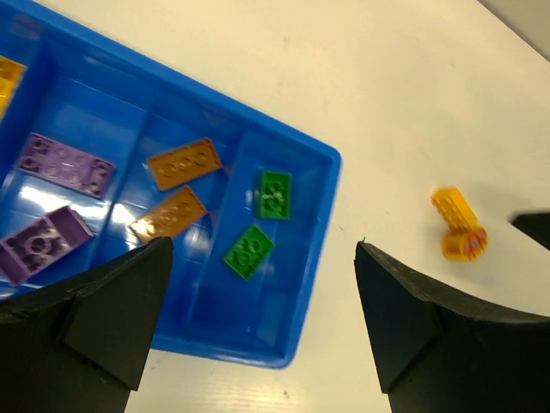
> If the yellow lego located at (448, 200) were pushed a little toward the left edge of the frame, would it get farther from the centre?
No
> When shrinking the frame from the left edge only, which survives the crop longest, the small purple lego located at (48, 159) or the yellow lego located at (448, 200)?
The yellow lego
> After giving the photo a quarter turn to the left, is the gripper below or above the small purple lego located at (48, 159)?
Above
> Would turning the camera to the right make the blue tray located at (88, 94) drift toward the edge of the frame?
Yes
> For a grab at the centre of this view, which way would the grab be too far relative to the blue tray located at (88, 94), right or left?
Right
